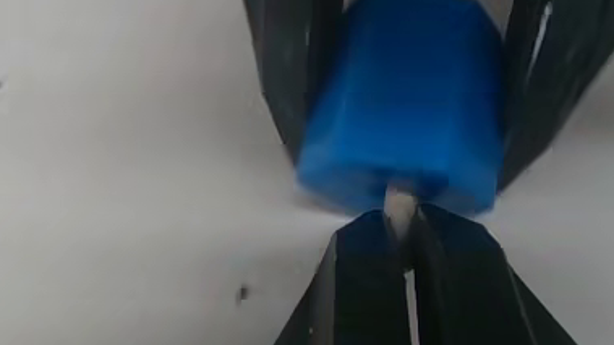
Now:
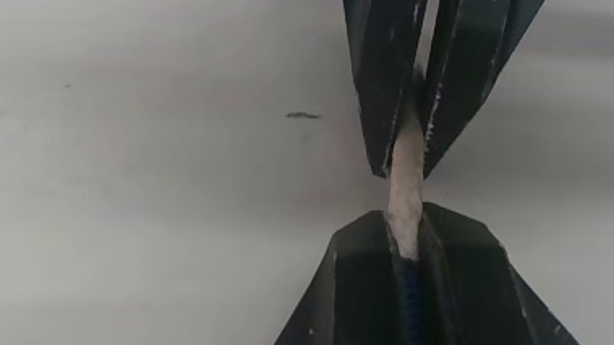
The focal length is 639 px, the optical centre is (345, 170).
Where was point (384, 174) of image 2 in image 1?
moved
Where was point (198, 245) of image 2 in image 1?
[183, 210]
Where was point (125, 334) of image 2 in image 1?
[127, 289]
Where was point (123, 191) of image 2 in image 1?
[119, 156]
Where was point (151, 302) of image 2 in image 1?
[146, 261]
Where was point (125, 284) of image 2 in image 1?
[124, 245]
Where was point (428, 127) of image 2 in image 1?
moved
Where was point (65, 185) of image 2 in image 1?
[69, 149]
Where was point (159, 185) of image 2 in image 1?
[149, 150]
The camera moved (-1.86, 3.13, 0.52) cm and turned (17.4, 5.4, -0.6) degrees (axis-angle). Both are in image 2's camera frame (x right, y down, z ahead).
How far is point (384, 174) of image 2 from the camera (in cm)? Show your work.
Same point in image 1: it moved, so can't triangulate
Depth ≈ 10.4 cm
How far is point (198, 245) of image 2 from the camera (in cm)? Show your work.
Same point in image 1: (183, 210)
Lens distortion: small
With the camera's turn undone = (183, 210) rotated by (-17.4, -5.4, 0.6) degrees = (101, 417)
Disparity in y = 417 − 245 = 172 px
Pixels from centre = 417 − 170 = 247 px
Depth = (focal length × move down − pixels from centre × move ahead) ÷ disparity = (639 × 3.13 − 247 × 0.52) ÷ 172 = (2000.07 − 128.44) ÷ 172 = 1871.63 ÷ 172 = 10.9 cm
